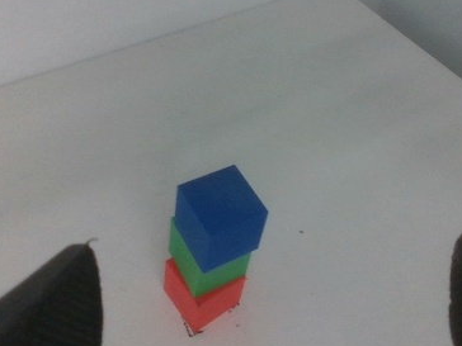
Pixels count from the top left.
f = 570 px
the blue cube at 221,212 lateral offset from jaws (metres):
left: 0.029
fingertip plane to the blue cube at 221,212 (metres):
0.260
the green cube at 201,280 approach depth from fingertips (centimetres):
26.6
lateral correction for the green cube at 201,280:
left
